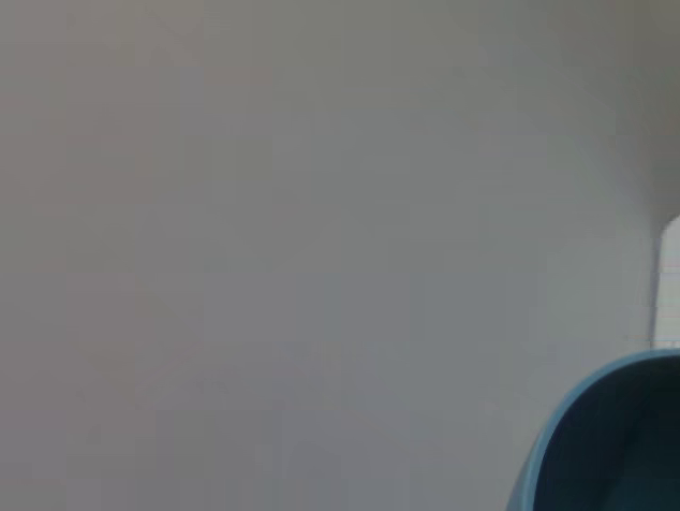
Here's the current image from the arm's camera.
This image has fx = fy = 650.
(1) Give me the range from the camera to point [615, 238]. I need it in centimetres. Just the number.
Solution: 54.7
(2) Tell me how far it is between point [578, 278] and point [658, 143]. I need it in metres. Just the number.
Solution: 0.240
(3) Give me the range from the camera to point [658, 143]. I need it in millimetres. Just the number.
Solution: 650
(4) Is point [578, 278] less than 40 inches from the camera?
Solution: Yes
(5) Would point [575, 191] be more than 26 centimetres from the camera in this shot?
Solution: Yes
